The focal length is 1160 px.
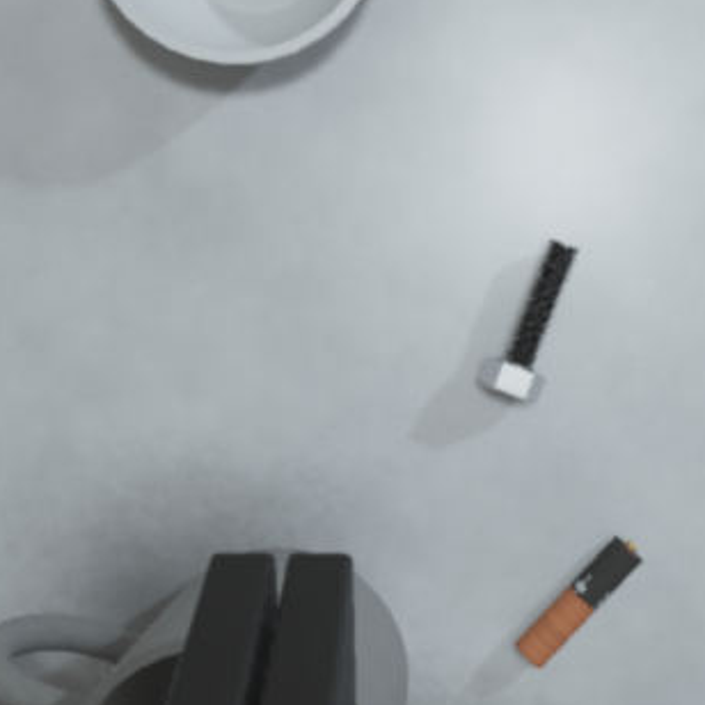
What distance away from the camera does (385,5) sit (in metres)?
0.34

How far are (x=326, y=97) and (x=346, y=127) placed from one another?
1.1cm

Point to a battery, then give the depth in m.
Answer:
(577, 600), 0.334 m

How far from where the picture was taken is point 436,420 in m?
0.34

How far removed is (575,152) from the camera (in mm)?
336

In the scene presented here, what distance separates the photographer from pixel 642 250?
1.104 ft

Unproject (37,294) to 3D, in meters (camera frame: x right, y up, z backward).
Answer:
(-0.094, 0.018, -0.354)

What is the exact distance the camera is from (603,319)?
1.111 feet

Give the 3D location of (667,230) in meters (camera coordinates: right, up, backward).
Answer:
(0.092, 0.036, -0.335)

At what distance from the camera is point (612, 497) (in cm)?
34.2

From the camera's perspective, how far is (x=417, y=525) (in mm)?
348

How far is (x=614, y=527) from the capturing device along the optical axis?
34.2 cm

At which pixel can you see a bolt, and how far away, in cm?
(532, 330), 33.0 cm
